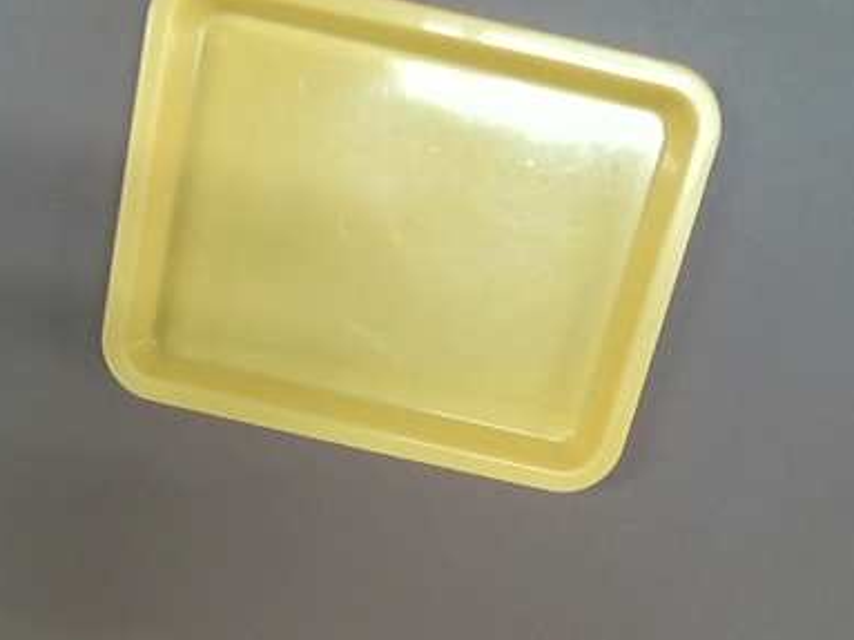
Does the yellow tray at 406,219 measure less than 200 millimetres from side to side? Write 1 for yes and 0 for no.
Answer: 0
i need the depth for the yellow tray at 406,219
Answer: Looking through the camera, the yellow tray at 406,219 is about 0.536 metres away.
